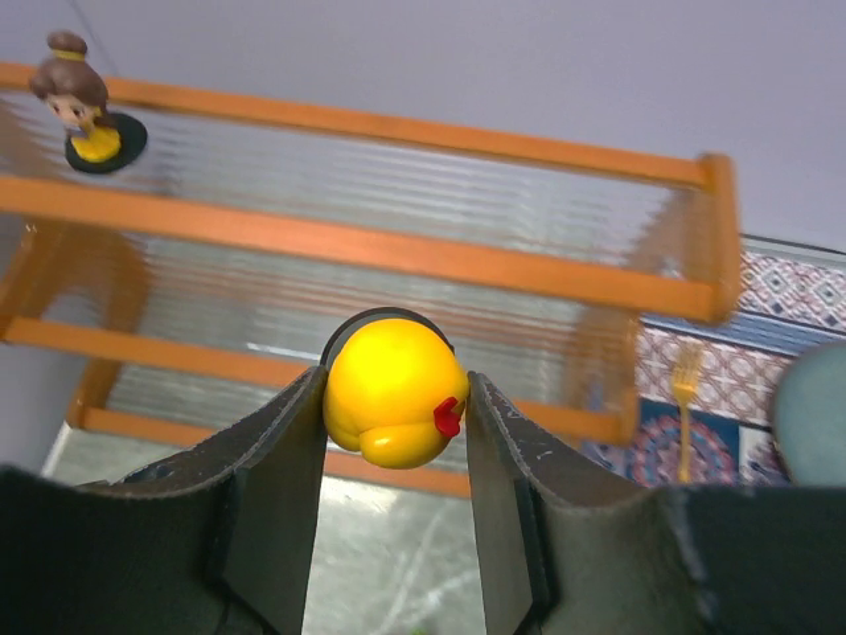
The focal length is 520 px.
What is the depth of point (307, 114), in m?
0.315
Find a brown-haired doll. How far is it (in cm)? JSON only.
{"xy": [103, 142], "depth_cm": 28.8}
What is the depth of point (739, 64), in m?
0.439
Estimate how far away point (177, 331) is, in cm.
56.6
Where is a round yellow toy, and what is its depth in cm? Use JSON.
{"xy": [398, 386], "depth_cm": 12.1}
